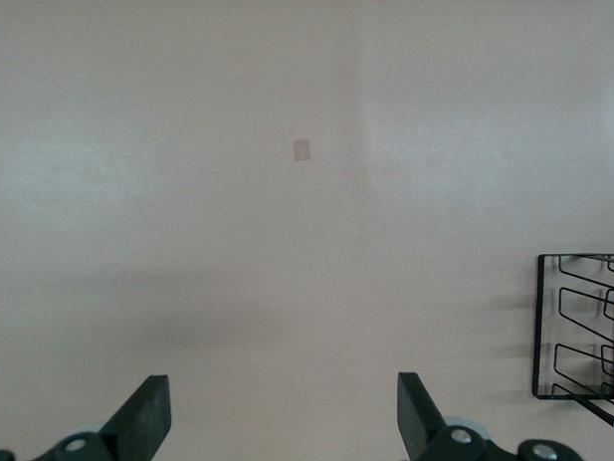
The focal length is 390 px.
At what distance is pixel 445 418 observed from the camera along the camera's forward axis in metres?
0.596

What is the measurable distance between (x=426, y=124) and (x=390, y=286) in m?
0.246

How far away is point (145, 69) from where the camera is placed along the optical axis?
0.562 metres

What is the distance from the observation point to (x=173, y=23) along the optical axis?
0.558m

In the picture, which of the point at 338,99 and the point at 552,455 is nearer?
the point at 552,455

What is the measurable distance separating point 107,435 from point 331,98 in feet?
1.729

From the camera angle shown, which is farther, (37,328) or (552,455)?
(37,328)

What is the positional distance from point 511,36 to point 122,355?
754 mm

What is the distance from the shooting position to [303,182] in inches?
22.56

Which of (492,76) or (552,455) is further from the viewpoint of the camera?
(492,76)

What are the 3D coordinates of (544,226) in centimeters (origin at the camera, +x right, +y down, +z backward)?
(36.0, -0.6, -57.7)

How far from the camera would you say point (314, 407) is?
0.595m

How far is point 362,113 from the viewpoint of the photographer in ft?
1.858

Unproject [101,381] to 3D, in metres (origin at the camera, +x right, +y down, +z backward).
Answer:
(-0.320, 0.235, -0.593)

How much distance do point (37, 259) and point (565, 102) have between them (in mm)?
825

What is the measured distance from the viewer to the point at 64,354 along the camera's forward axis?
1.936ft

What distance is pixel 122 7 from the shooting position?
21.89 inches

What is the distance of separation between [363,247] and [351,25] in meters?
0.323

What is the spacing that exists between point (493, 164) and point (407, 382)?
519 millimetres

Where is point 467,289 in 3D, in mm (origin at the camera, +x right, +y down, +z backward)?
(244, 90, -583)

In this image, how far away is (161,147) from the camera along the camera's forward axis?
570 millimetres
